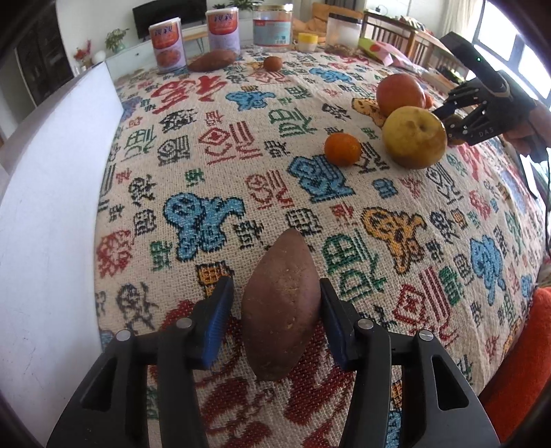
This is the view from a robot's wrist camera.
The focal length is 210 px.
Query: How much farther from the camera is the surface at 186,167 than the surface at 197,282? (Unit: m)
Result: Taking the surface at 197,282 as the reference, the surface at 186,167 is farther away by 0.046 meters.
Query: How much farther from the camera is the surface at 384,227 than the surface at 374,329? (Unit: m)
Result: Taking the surface at 374,329 as the reference, the surface at 384,227 is farther away by 0.075 meters.
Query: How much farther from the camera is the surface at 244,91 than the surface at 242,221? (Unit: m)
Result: Taking the surface at 242,221 as the reference, the surface at 244,91 is farther away by 0.093 meters.
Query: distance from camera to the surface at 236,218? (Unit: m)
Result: The surface at 236,218 is at a depth of 0.145 meters.
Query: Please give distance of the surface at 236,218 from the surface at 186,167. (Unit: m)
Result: The distance separating the surface at 236,218 and the surface at 186,167 is roughly 0.071 meters.
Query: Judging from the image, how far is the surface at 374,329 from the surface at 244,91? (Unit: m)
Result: Measured point to point, the surface at 374,329 and the surface at 244,91 are 0.287 meters apart.
